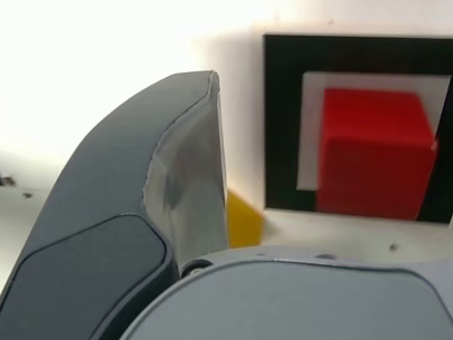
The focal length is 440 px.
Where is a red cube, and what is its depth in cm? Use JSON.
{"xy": [378, 147], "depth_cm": 16.5}
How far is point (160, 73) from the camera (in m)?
0.210
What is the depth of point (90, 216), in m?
0.076
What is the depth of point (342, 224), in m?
0.242
